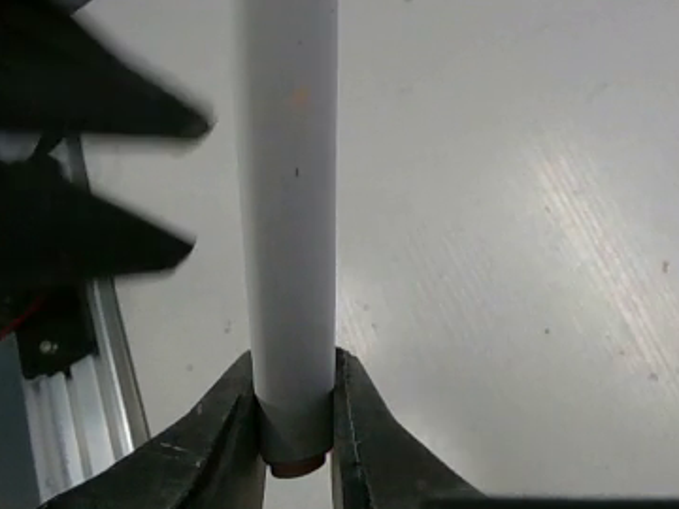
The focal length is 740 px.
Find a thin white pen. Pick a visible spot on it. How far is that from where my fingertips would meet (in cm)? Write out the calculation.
Where the fingertips would meet: pixel (299, 368), depth ~ 14.9 cm
Thin white pen: pixel (287, 149), depth ~ 9.0 cm
Forward = object depth - fingertip depth = 9.0 - 14.9 = -5.9 cm
Right of the fingertips ~ 0.1 cm
Down from the fingertips ~ -3.4 cm
Straight-line distance = sqrt(forward**2 + right**2 + down**2) = sqrt((-5.9)**2 + 0.1**2 + (-3.4)**2) = 6.8 cm
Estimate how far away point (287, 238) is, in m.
0.097
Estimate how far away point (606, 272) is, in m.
0.436
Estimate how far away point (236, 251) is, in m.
0.554
